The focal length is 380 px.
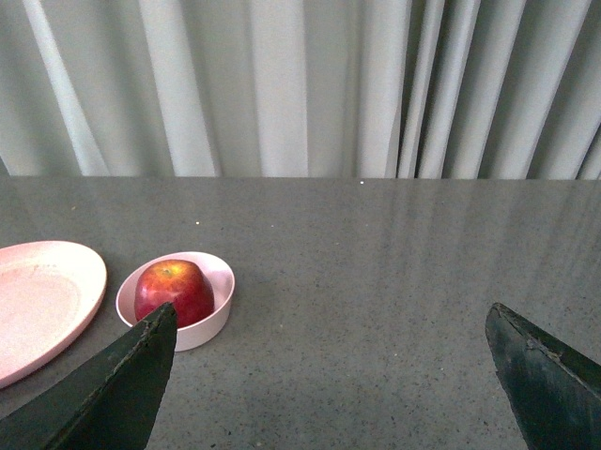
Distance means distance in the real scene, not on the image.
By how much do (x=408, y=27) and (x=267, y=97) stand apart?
244 mm

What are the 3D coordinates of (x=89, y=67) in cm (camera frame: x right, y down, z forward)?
(-34.7, -26.6, 60.8)

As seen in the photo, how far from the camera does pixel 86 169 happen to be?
0.730m

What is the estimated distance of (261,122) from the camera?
0.663 meters

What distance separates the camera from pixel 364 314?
0.415 metres

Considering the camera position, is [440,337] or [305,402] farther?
[440,337]

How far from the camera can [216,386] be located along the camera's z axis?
0.341m

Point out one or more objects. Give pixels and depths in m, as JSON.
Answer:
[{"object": "plate", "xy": [42, 304], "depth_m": 0.423}, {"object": "apple", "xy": [174, 292], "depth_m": 0.354}, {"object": "bowl", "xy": [221, 286], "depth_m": 0.429}]

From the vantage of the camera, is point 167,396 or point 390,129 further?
point 390,129

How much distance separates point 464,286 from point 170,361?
0.429 m

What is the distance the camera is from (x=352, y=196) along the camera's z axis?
65.6 centimetres

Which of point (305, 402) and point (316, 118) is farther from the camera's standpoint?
point (316, 118)

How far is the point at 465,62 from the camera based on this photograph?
0.563 meters

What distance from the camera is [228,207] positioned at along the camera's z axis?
2.029 ft

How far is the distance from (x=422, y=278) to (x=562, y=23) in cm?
43.0

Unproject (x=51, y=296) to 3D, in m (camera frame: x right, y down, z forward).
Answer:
(-0.292, 0.079, 0.433)

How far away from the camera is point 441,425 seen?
12.25 inches

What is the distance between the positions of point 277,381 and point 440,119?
1.647ft
